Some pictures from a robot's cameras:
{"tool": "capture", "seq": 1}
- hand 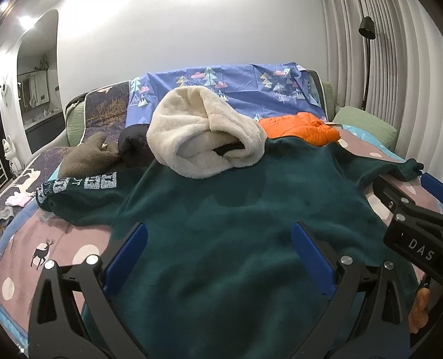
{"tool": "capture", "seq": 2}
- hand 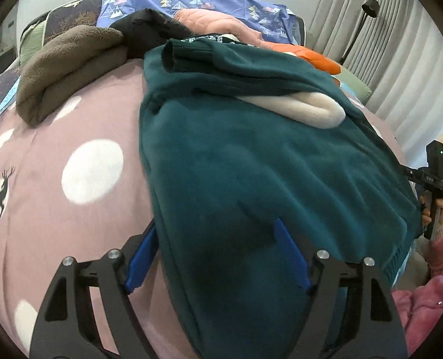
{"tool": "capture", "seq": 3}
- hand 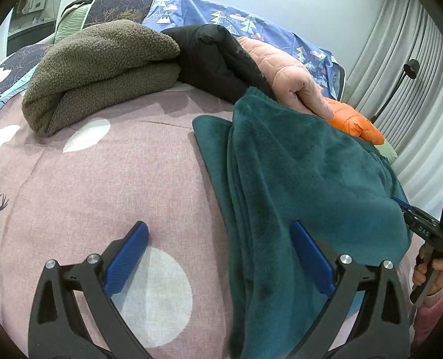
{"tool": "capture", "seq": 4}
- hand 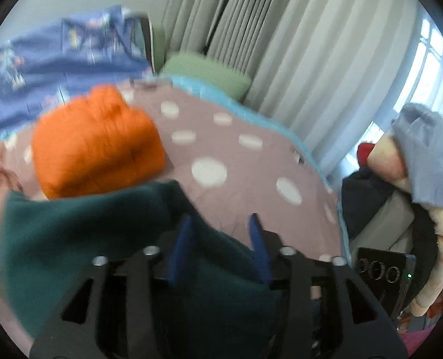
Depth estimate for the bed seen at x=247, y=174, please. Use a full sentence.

The camera depth at the bed seen at x=247, y=174 is 349mm.

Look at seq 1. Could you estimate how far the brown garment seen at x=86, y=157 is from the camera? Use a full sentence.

The distance between the camera and the brown garment seen at x=86, y=157 comes out to 368mm.

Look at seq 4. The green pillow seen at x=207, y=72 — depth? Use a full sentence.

The range from the camera to the green pillow seen at x=207, y=72 is 791mm.

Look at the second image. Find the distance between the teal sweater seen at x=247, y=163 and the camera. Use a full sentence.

The estimated depth of the teal sweater seen at x=247, y=163 from the camera is 155mm.

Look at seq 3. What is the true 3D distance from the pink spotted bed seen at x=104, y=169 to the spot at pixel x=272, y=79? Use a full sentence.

The spot at pixel x=272, y=79 lies at a distance from the pink spotted bed seen at x=104, y=169 of about 316mm.

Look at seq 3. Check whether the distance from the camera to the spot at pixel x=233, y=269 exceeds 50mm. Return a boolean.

true

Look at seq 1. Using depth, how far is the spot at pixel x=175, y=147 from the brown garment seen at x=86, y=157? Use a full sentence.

Measured point to point, the spot at pixel x=175, y=147 and the brown garment seen at x=86, y=157 are 289mm apart.

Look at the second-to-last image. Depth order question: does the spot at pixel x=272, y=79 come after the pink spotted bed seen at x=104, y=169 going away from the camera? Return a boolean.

true

